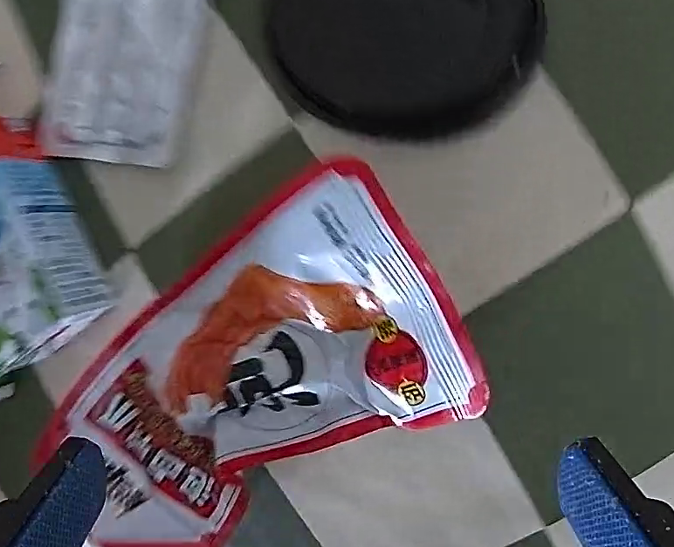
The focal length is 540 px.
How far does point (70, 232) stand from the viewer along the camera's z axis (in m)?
0.21

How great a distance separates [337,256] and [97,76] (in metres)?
0.13

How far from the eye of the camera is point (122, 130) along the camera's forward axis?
20.3cm

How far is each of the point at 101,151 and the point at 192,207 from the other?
0.05 metres

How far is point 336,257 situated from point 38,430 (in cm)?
16.9

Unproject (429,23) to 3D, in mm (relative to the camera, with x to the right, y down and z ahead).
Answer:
(31, -83, 164)

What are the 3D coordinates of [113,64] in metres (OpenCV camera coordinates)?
(-0.093, -0.088, 0.200)

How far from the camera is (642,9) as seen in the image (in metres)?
0.16

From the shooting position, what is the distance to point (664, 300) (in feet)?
0.53

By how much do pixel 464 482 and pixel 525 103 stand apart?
13.5cm

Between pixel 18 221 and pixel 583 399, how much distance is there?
9.00 inches

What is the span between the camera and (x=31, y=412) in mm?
225

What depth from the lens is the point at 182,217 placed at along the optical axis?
20.2 centimetres

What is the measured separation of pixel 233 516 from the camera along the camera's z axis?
0.20 m

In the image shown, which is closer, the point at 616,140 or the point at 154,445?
the point at 616,140

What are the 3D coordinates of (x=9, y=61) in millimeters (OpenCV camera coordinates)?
(-165, -108, 221)

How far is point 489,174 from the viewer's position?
17.5 centimetres

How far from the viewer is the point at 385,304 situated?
0.18m

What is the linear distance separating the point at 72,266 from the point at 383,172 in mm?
132
